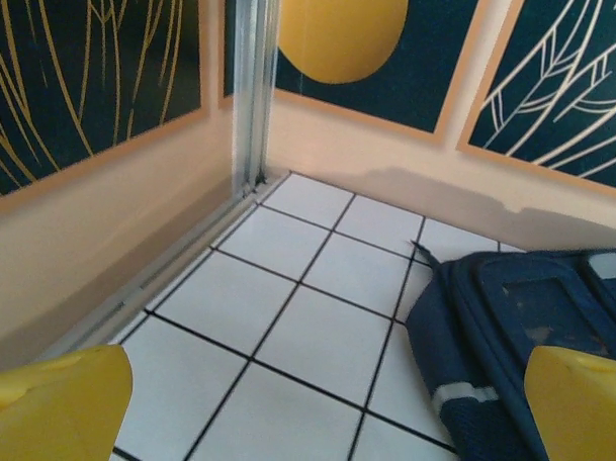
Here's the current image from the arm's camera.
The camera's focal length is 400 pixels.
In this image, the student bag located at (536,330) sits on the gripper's right.
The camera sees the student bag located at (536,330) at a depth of 0.328 meters.
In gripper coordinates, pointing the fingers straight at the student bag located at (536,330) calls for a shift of 0.175 meters to the right and 0.155 meters down.
